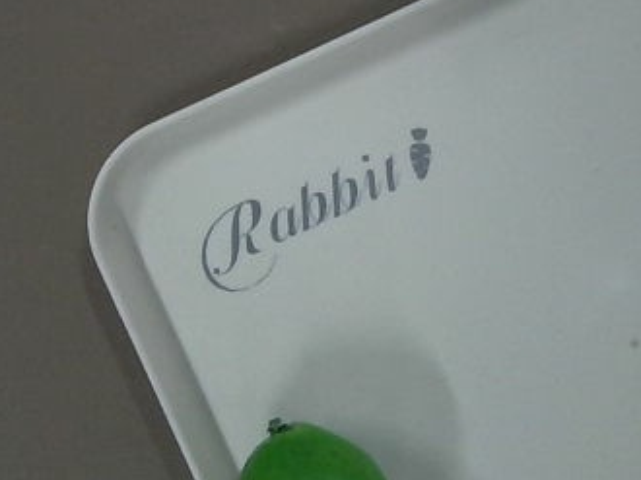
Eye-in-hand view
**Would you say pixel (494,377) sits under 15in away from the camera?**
yep

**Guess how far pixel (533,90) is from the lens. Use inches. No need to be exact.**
About 12in.

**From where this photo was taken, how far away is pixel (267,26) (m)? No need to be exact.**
Roughly 0.30m.

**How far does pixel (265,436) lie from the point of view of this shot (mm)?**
Approximately 307mm.

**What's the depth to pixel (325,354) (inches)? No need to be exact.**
Roughly 12in.

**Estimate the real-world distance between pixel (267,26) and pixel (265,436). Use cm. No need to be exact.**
They're about 14cm apart.

